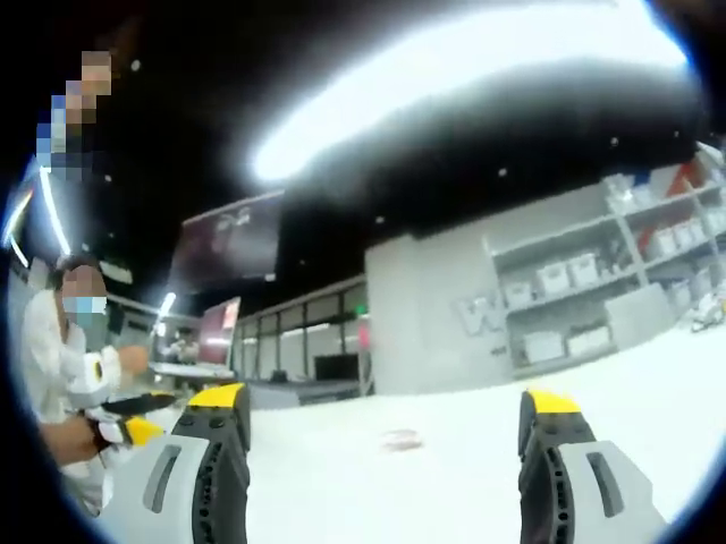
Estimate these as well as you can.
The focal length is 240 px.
Between the spot at (297, 145) and the spot at (271, 350), the lens is nearest to the spot at (297, 145).
From where the picture was taken, the spot at (455, 357) is about 2.7 metres away.
The distance from the camera to the spot at (411, 359) is 2.9 metres.
From the lens, the spot at (563, 218) is about 2.5 metres away.
The estimated depth of the spot at (244, 186) from the camera is 2.2 metres.
The spot at (496, 363) sits 2.5 metres from the camera.
The spot at (411, 359) and the spot at (455, 357) sit about 0.5 metres from each other.
